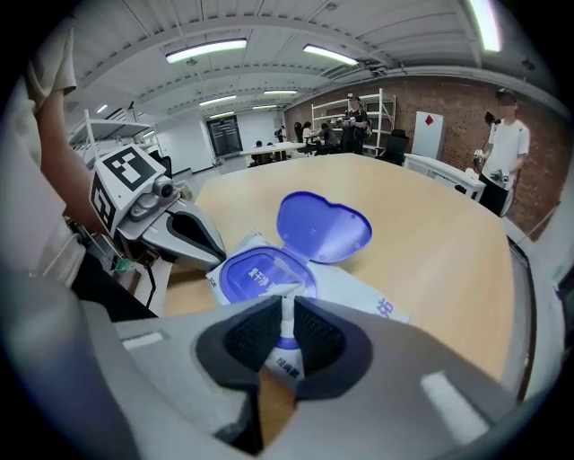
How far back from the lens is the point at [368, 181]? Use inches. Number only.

16.2

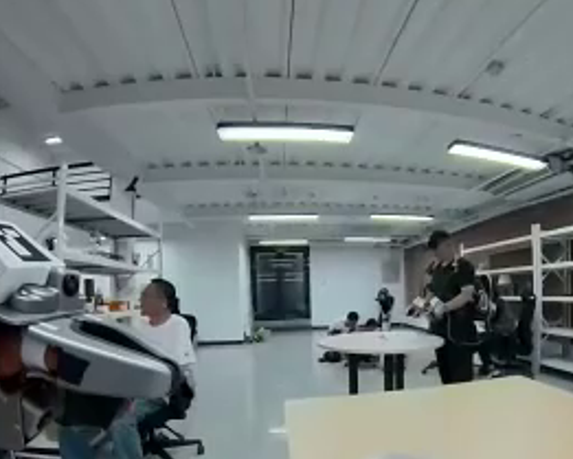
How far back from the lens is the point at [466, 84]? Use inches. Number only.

103.2

